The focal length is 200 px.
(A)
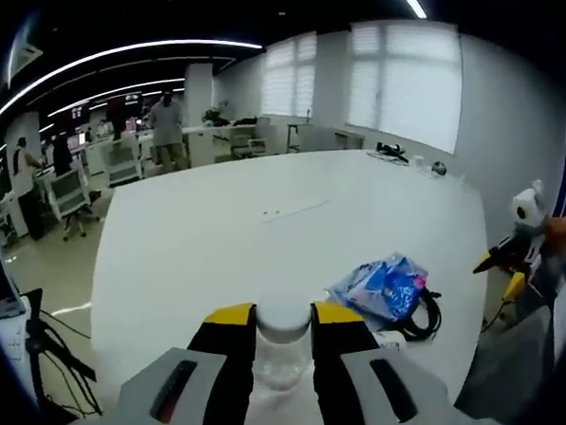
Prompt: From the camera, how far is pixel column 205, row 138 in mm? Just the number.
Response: 2900

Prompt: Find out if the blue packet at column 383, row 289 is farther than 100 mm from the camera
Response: yes

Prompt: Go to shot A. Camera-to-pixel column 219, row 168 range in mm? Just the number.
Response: 922

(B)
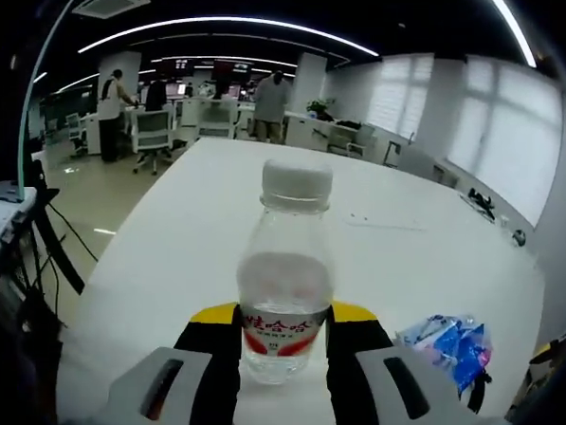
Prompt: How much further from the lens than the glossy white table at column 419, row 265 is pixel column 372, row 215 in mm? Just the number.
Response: 143

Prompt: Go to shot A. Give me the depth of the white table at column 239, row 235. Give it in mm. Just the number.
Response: 467

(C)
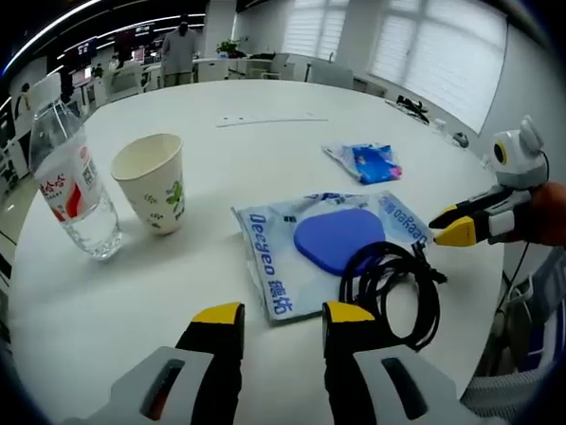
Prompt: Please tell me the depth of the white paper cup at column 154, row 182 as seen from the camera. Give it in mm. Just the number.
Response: 130

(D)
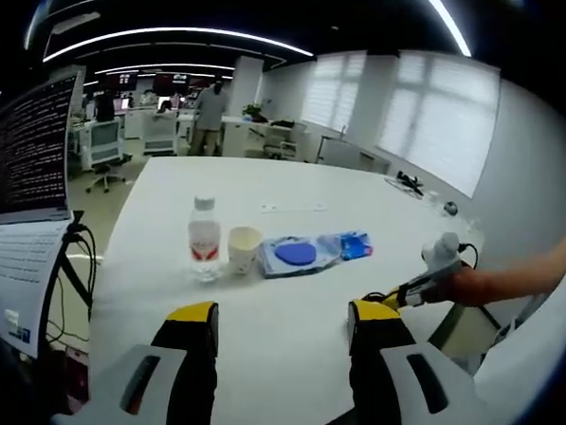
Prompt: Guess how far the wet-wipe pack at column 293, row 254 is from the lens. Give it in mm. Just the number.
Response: 484

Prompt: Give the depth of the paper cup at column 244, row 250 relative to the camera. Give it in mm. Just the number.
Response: 360

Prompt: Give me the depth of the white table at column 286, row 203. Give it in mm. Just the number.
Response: 745

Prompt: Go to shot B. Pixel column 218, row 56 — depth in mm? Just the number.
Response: 4145

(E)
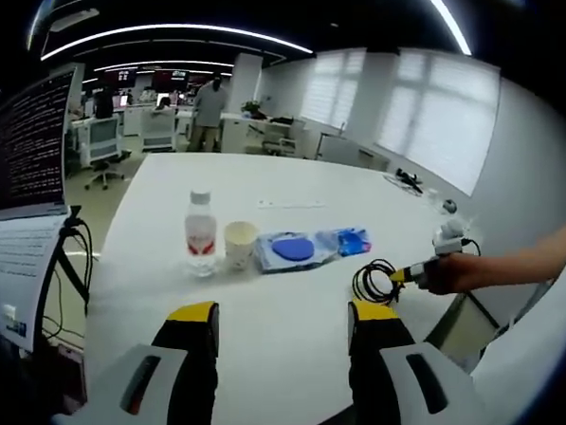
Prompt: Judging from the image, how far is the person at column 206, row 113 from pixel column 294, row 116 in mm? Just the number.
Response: 2862

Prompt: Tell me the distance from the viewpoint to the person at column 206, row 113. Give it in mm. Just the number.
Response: 2350

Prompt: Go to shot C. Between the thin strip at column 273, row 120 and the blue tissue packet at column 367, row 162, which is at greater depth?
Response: thin strip

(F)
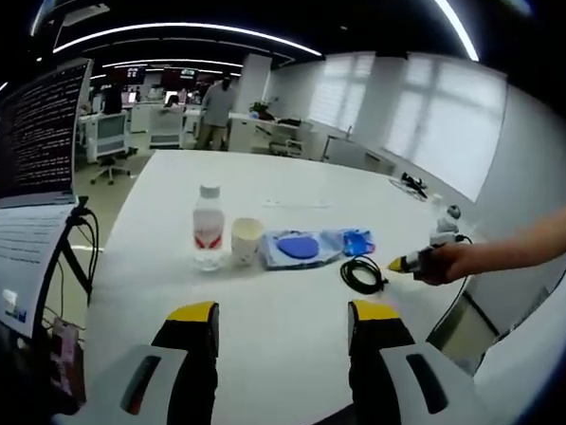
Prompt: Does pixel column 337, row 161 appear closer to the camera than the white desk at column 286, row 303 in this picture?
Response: no

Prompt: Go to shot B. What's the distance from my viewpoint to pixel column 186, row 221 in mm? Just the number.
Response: 339

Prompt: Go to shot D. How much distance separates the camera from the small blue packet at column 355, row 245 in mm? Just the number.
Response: 579

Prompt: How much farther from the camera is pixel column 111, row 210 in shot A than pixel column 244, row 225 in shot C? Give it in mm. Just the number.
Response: 368

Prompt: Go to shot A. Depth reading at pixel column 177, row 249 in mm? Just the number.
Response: 405

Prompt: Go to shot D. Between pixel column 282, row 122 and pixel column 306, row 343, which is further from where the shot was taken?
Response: pixel column 282, row 122

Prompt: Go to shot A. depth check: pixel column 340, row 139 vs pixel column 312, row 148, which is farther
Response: pixel column 340, row 139

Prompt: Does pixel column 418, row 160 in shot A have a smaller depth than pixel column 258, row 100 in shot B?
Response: yes

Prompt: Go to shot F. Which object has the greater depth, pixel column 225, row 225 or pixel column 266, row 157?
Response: pixel column 266, row 157

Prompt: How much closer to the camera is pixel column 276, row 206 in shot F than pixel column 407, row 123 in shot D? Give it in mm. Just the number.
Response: 1632

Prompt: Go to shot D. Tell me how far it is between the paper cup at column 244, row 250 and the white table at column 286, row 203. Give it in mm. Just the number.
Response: 408

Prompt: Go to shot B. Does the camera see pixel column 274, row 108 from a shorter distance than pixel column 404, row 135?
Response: yes

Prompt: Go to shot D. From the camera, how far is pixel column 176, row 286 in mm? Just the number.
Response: 337

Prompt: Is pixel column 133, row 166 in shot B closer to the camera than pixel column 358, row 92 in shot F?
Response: yes

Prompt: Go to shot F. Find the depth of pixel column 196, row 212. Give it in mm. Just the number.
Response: 310

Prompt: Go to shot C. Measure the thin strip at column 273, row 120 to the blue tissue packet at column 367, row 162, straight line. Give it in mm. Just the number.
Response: 233

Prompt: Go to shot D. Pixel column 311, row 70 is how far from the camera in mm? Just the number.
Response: 3984

